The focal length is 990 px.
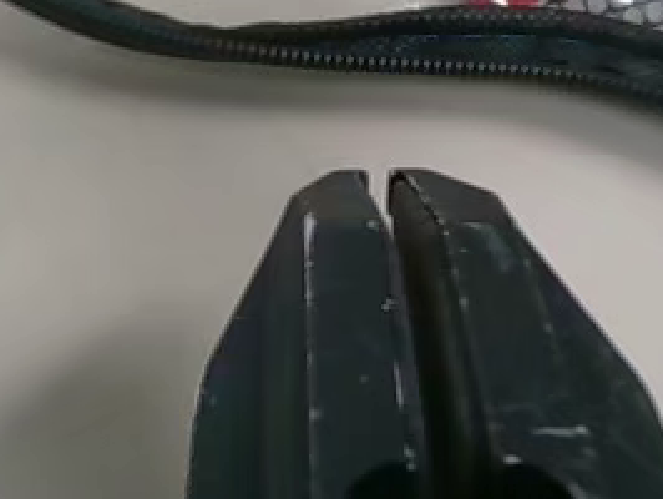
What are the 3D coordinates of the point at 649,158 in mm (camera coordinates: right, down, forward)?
(49, -14, 153)

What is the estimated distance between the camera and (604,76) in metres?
0.147

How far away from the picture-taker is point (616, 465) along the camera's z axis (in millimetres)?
65

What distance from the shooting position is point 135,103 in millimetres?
155

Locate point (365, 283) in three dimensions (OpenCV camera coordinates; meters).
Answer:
(0.002, 0.002, 0.075)

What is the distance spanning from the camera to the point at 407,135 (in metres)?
0.154

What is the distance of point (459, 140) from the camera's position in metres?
0.154

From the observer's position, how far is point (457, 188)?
8.8 centimetres

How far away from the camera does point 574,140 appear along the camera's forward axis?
0.155m

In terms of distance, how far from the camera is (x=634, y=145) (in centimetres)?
15.4

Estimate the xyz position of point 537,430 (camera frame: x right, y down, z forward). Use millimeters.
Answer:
(13, 11, 65)

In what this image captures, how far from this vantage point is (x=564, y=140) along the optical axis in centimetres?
15.5
